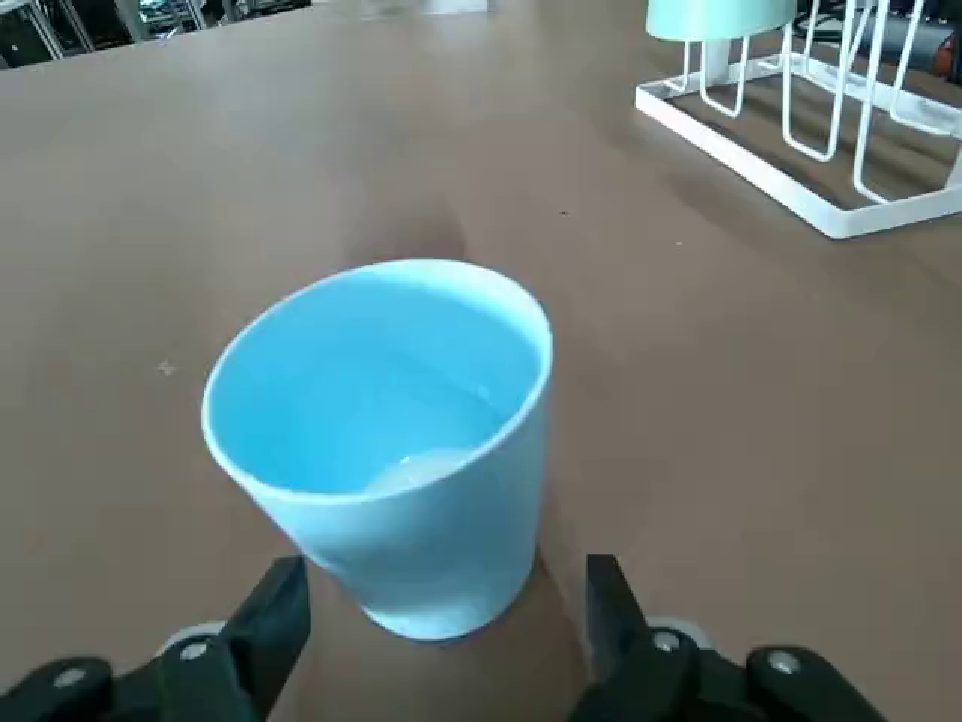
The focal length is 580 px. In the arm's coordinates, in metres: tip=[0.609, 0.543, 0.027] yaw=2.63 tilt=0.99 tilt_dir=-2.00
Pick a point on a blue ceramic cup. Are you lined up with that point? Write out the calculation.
Blue ceramic cup: pixel (376, 409)
Spot straight below the gripper: (462, 604)
Offset right in the image ≈ -0.022 m
Offset up in the image ≈ 0.043 m
Image right, in the arm's axes = (cos(yaw), sin(yaw)) = (cos(2.63), sin(2.63)) = (-0.872, 0.490)
Image up, in the arm's axes = (-sin(yaw), cos(yaw)) = (-0.490, -0.872)
Move = offset right · image right + offset up · image up = -0.022 · (-0.872, 0.490) + 0.043 · (-0.490, -0.872) = (-0.002, -0.048) m
New position = tip + move = (0.609, 0.543) + (-0.002, -0.048) = (0.607, 0.495) m
Length of the move = √((-0.002)² + (-0.048)²) = 0.048 m
Lined up (within 0.02 m)? 0.048 ≥ 0.02, so no
